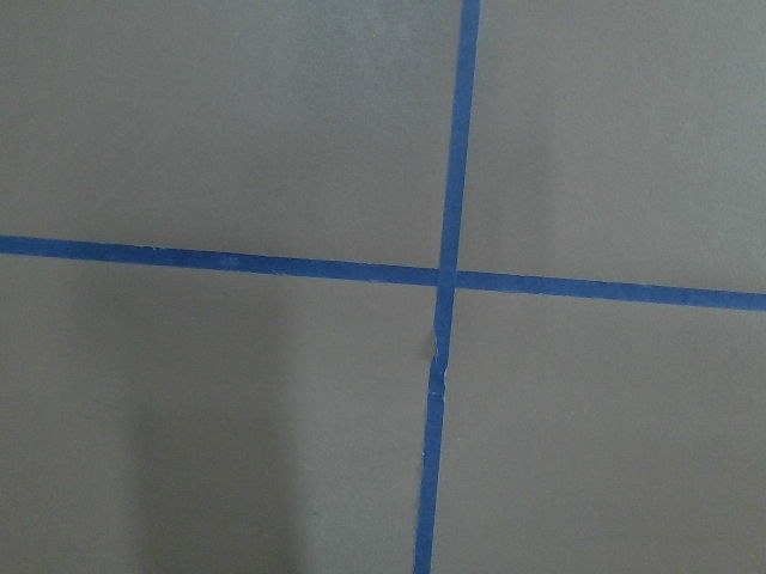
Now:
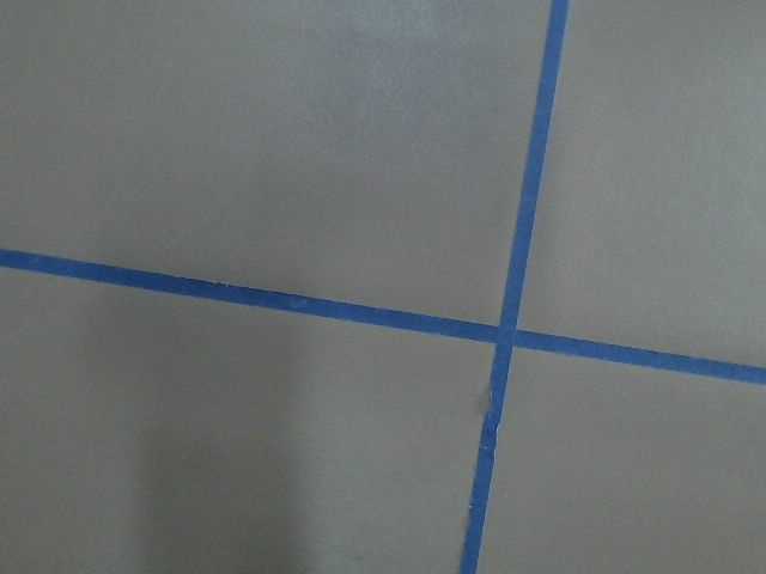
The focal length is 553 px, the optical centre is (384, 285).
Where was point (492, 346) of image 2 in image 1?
[434, 289]
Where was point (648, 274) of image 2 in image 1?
[589, 203]
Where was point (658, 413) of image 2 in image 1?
[609, 344]
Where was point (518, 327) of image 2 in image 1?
[459, 268]
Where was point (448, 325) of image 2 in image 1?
[386, 272]
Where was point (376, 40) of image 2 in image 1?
out of view
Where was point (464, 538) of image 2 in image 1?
[421, 485]
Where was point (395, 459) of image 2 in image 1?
[343, 412]
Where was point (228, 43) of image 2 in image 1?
out of view
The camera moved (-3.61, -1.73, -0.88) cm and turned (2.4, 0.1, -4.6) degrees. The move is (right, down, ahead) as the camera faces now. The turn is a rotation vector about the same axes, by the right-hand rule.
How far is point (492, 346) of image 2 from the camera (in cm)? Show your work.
Same point in image 1: (434, 289)
Lens distortion: small
Without the rotation = (434, 289) rotated by (-2.4, -0.1, 4.6) degrees = (432, 316)
Shift in x = 432 - 492 = -60 px
Pixels from centre = 432 - 384 = 48 px
Depth = (focal length * move right - pixels from centre * move ahead) / shift = (553 * (-3.61) - 48 * (-0.88)) / (-60) = (-1996.33 - (-42.24)) / (-60) = -1954.09 / (-60) = 32.6 cm
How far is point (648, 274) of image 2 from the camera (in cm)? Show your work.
Same point in image 1: (589, 203)
Lens distortion: small
Without the rotation = (589, 203) rotated by (-2.4, -0.1, 4.6) degrees = (592, 243)
Shift in x = 592 - 648 = -56 px
Pixels from centre = 592 - 384 = 208 px
Depth = (focal length * move right - pixels from centre * move ahead) / shift = (553 * (-3.61) - 208 * (-0.88)) / (-56) = (-1996.33 - (-183.04)) / (-56) = -1813.29 / (-56) = 32.4 cm
